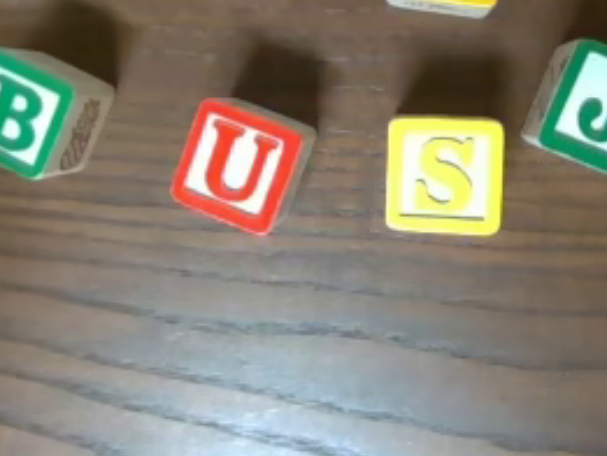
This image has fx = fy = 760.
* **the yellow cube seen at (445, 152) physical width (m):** 0.029
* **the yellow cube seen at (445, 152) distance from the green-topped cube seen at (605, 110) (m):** 0.042
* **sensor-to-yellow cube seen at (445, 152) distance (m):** 0.198
